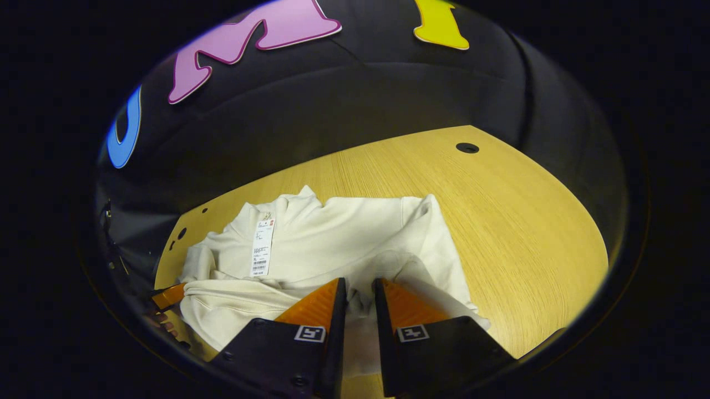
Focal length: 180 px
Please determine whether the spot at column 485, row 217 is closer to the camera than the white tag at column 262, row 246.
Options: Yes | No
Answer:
Yes
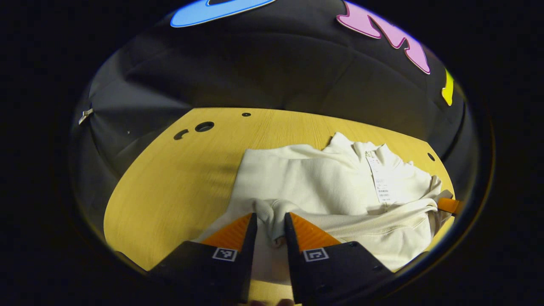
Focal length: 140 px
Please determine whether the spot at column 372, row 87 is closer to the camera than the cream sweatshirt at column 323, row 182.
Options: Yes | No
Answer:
No
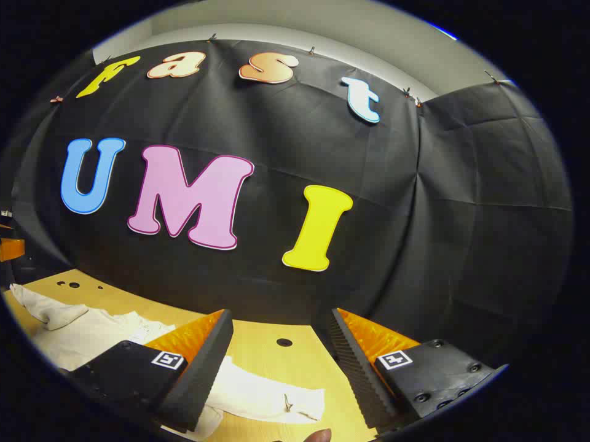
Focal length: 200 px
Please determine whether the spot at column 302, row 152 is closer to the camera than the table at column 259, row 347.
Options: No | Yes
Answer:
No
